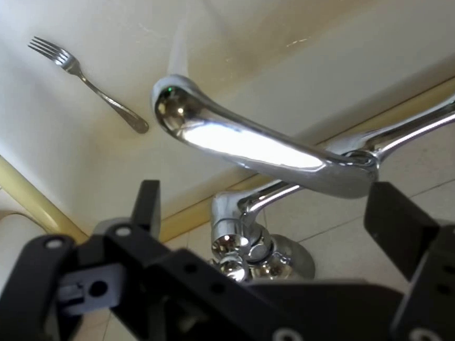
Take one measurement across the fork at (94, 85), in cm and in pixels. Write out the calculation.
Real size ≈ 21.4 cm
Opposite edges: (33, 37), (148, 128)
Apparent size = √((148 − 33)² + (128 − 37)²) = 147 px
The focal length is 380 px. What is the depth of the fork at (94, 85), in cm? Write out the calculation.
Distance = focal length × real size ÷ apparent size = 380 × 21.4 ÷ 147 = 55.3 cm
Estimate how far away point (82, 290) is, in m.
0.112
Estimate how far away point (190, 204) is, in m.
0.509
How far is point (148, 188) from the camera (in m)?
0.146
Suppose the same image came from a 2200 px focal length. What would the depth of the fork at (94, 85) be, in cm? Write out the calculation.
Distance = focal length × real size ÷ apparent size = 2200 × 21.4 ÷ 147 = 320.3 cm
